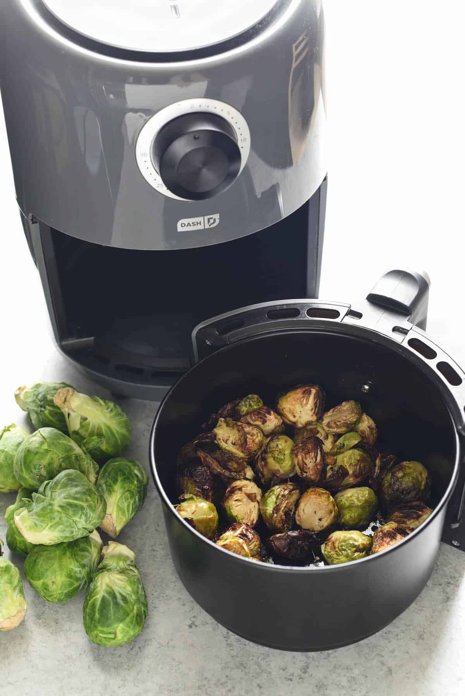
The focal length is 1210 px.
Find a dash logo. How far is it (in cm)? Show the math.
Location: (198, 223)
Edge pixels: (178, 226), (219, 219)
Size in pixels = sqrt((219 - 178)**2 + (226 - 219)**2) = 42 px
True size ~ 2.1 cm
Depth = focal length * true size / size in pixels = 1210 * 2.1 / 42 = 60.5 cm
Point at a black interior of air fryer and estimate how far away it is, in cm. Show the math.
Location: (338, 378)
Edge pixels: (175, 386), (445, 403)
Size in pixels = sqrt((445 - 175)**2 + (403 - 386)**2) = 271 px
True size ~ 15.1 cm
Depth = focal length * true size / size in pixels = 1210 * 15.1 / 271 = 67.4 cm
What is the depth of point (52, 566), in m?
0.631
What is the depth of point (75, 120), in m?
0.597
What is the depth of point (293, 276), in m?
0.727
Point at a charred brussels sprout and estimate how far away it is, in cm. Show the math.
Location: (405, 484)
Edge pixels: (381, 495), (428, 474)
Size in pixels = sqrt((428 - 381)**2 + (495 - 474)**2) = 51 px
True size ~ 2.7 cm
Depth = focal length * true size / size in pixels = 1210 * 2.7 / 51 = 64.1 cm
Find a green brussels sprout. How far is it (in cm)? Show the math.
Location: (116, 599)
Edge pixels: (110, 646), (120, 544)
Size in pixels = sqrt((120 - 110)**2 + (646 - 544)**2) = 102 px
True size ~ 5.3 cm
Depth = focal length * true size / size in pixels = 1210 * 5.3 / 102 = 62.9 cm
